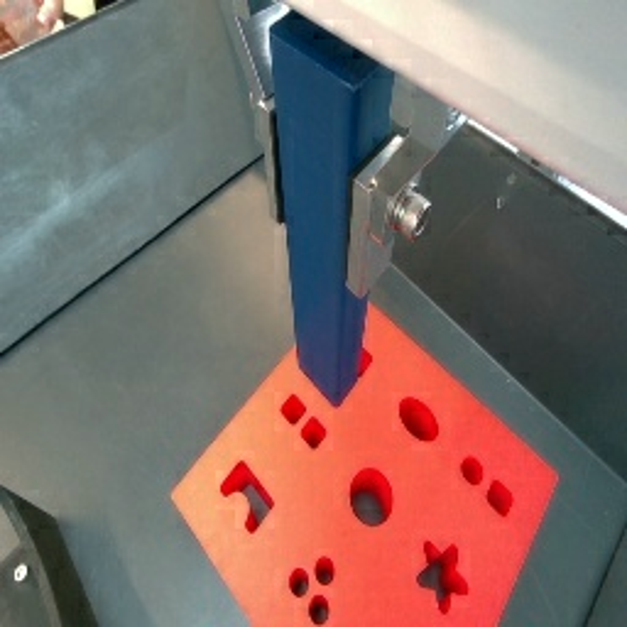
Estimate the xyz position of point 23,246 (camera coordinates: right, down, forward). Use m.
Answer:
(-0.330, -0.059, 0.441)

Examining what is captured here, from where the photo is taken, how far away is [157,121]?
0.51m

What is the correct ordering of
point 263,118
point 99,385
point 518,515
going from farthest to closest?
point 99,385 → point 518,515 → point 263,118

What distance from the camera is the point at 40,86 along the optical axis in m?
0.45

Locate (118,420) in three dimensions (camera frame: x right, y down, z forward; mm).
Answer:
(-196, 84, 397)

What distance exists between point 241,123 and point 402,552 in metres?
0.47

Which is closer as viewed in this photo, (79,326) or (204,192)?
(79,326)

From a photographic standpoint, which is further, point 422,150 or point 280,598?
point 280,598

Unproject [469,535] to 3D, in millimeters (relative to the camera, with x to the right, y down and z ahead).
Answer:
(127, 130, 297)

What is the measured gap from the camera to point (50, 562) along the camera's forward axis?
0.30m

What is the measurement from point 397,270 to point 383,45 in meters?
0.41

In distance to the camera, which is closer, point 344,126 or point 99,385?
point 344,126

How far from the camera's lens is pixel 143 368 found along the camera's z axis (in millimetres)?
424

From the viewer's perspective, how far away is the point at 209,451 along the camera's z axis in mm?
330

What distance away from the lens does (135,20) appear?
1.616 ft

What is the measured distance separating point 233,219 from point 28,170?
24.2 cm

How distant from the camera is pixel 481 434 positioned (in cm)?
33.3

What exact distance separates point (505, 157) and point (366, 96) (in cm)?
30.8

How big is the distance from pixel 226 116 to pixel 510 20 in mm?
543

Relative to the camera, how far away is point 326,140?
4.41 inches

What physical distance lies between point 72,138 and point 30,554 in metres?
0.35

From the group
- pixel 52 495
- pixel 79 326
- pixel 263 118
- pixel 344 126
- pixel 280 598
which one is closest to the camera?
pixel 344 126

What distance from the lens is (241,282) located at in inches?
18.65
